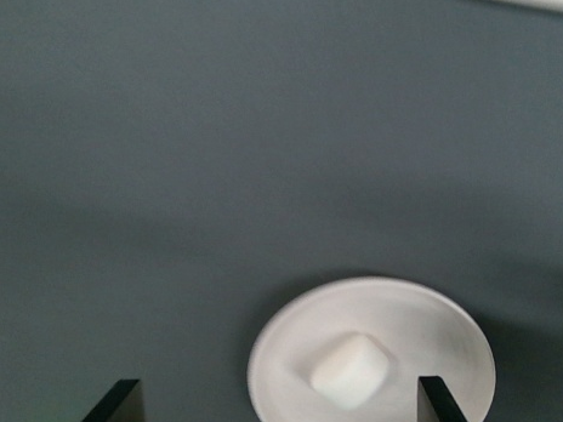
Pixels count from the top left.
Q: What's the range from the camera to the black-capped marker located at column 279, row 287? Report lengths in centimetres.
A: This image doesn't seem to have a black-capped marker in it.
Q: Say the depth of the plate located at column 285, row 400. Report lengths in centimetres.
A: 39.1 cm.
